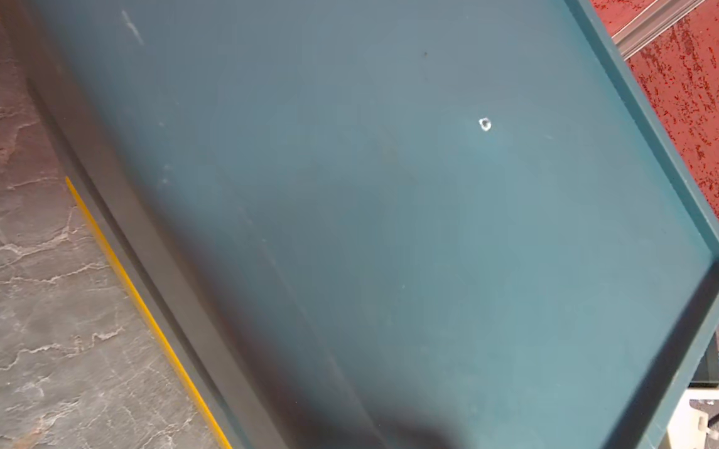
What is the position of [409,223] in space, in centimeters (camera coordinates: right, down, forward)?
(1.3, 0.0, 10.9)

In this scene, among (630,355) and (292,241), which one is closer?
(292,241)

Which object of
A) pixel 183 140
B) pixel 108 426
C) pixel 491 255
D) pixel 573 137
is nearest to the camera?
pixel 183 140

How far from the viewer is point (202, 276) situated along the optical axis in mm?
85

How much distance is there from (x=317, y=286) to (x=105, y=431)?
232 mm

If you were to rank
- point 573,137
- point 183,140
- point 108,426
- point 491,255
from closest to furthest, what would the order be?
point 183,140
point 491,255
point 573,137
point 108,426

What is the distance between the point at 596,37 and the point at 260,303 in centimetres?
16.8

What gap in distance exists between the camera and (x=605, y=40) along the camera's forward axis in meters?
0.171

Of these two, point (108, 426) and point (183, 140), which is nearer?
point (183, 140)

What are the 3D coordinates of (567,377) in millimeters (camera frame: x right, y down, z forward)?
(59, 41, 113)

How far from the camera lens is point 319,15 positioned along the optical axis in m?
0.119

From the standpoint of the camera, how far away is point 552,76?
0.154 m

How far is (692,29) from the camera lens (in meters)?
0.595

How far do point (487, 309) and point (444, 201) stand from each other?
0.098 ft

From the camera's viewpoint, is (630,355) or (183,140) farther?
(630,355)

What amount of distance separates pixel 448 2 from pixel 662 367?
13.3 cm

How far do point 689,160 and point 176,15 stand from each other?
753 mm

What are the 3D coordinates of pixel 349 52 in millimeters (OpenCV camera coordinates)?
(-2, -43, 119)

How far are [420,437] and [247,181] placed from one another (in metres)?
0.065

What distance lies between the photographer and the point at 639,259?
0.143 metres

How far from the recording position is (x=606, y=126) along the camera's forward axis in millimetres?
159

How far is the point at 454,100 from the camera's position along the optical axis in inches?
5.12

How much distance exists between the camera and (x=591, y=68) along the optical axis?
167 mm
